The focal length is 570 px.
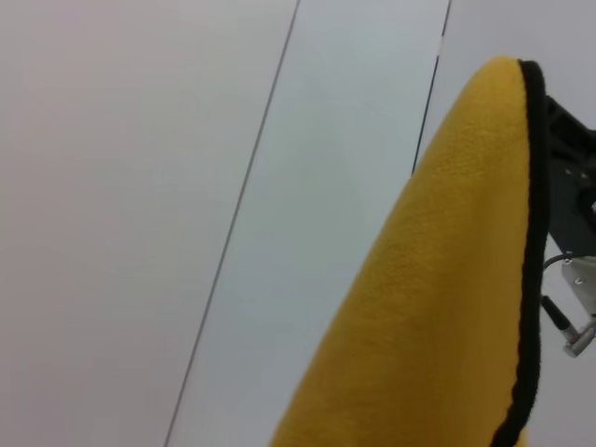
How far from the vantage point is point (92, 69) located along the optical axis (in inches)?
19.33

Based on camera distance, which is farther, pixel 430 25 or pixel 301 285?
pixel 430 25

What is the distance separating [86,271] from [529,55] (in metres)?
0.867

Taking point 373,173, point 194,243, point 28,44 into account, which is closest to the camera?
point 28,44

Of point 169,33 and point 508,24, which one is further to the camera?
point 508,24

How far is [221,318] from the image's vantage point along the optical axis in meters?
0.640

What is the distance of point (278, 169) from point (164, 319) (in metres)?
0.238

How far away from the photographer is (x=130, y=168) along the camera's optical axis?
0.527 m

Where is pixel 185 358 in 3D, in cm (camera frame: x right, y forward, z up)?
(-11.3, 60.5, -14.1)

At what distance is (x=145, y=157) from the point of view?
540 millimetres

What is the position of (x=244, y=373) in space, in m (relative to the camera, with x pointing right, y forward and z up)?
(-0.057, 0.684, -0.178)

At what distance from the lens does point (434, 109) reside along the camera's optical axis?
1.046 metres

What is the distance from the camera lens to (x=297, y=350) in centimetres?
76.3

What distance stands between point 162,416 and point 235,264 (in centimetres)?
17.9

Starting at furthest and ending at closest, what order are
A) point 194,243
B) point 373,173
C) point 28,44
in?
point 373,173 → point 194,243 → point 28,44

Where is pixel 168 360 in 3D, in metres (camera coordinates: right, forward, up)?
(-0.128, 0.589, -0.140)

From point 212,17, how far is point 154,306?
0.309m

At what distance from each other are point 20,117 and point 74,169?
0.060 m

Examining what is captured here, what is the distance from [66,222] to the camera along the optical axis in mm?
479

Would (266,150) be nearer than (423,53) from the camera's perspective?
Yes

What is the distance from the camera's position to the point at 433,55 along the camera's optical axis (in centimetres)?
108.9

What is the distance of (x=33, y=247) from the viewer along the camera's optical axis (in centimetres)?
46.0

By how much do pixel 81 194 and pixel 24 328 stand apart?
11.9 centimetres
